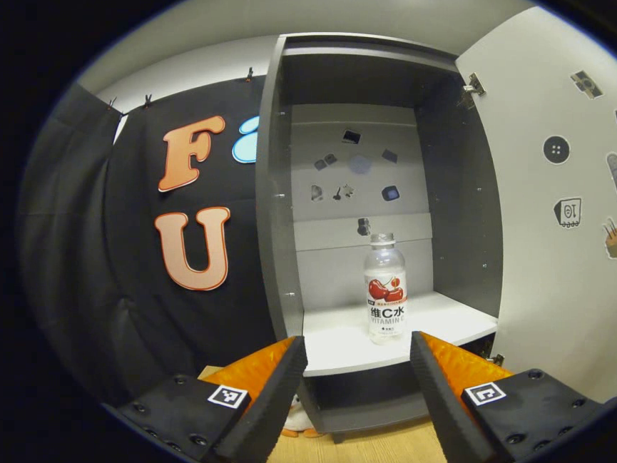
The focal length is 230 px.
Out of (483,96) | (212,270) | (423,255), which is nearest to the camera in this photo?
(483,96)

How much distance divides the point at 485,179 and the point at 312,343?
0.471 metres

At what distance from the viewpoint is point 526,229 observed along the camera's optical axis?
228mm

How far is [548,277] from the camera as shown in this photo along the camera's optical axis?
0.179m

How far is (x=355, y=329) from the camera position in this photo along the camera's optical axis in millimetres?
413

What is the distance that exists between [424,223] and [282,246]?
406mm

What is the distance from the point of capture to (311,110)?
576 mm

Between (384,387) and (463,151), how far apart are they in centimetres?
64.4

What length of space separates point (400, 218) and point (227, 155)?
65.0cm

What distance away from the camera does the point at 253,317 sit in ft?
2.550

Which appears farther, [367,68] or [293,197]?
[293,197]

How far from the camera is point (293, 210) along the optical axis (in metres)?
0.576

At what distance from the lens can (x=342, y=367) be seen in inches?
11.12

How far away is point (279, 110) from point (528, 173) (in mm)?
409

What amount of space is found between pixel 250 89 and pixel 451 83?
2.610 ft

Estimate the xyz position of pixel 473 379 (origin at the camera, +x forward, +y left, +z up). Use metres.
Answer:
(0.064, -0.070, -0.080)

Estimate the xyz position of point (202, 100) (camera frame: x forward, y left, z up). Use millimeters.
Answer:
(787, 514, 643)

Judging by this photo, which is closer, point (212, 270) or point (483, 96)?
point (483, 96)

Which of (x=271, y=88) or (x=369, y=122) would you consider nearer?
(x=271, y=88)

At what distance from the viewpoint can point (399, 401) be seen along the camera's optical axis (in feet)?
1.133

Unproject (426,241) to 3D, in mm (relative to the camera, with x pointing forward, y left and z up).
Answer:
(560, -314, -30)

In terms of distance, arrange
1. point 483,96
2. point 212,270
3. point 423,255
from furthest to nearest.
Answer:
point 212,270, point 423,255, point 483,96

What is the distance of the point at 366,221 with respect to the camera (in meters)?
0.563
